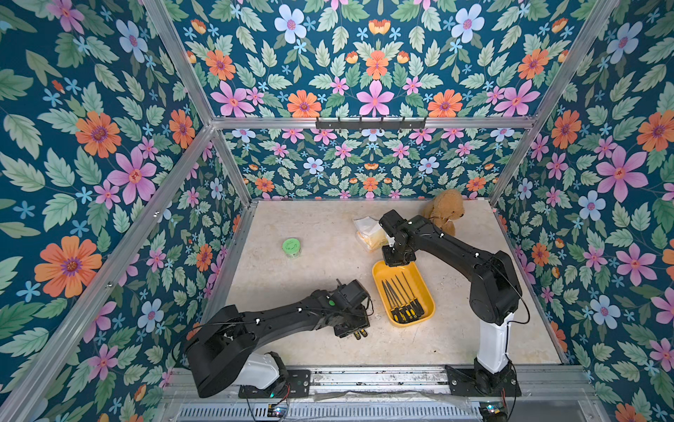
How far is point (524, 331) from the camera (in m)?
0.86
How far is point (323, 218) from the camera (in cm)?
116.6
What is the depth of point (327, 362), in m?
0.81
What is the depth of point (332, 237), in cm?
109.3
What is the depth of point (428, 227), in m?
0.66
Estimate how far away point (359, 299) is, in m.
0.67
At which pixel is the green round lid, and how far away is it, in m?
(291, 247), 1.005 m
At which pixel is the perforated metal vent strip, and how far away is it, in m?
(421, 409), 0.716 m
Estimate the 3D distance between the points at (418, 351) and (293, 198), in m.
0.86
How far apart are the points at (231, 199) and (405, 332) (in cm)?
91.2
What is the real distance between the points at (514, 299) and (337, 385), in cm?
55.2
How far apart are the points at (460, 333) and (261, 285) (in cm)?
71.9
